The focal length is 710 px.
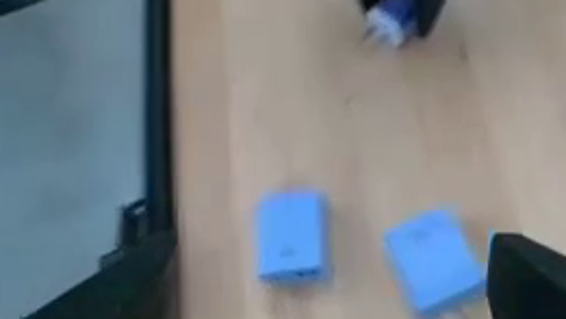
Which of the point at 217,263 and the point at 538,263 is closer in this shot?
the point at 538,263

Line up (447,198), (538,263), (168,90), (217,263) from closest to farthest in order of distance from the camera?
(538,263) < (447,198) < (217,263) < (168,90)

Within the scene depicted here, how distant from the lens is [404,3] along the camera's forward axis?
52.0cm

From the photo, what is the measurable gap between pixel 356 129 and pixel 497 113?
9.9cm

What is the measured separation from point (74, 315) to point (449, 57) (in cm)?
47.4

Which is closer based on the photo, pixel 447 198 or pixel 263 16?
pixel 447 198

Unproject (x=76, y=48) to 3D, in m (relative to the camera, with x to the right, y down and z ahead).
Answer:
(-0.568, -0.305, 1.931)

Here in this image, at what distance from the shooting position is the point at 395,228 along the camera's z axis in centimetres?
44.3

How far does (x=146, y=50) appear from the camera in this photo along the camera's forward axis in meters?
0.623

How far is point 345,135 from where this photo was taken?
51.9 centimetres

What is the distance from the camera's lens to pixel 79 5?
6.602 ft

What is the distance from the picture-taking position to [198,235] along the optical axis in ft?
1.719

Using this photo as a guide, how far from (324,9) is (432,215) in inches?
8.66

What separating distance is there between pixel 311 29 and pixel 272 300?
225 mm

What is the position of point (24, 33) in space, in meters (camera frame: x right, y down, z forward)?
(-0.754, -0.368, 2.041)

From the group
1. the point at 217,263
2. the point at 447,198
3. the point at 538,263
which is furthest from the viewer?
the point at 217,263

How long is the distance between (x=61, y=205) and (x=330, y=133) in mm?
1320

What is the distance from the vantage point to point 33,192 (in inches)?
69.06

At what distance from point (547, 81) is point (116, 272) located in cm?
44.7

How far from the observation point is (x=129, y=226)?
50.4 centimetres

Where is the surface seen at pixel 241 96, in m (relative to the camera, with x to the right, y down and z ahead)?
(-0.034, -0.051, 0.569)

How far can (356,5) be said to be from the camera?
1.870ft

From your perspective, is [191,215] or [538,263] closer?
[538,263]
